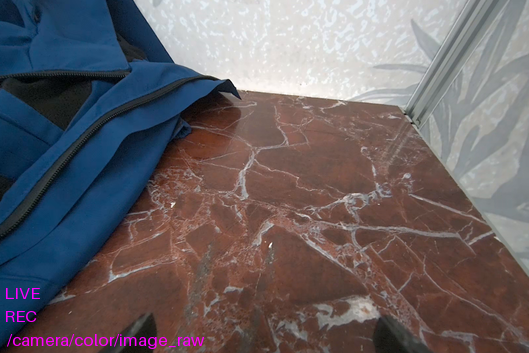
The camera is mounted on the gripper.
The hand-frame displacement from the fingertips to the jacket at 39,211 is 6.3 inches to the left, 0.3 inches up and 3.2 inches forward.
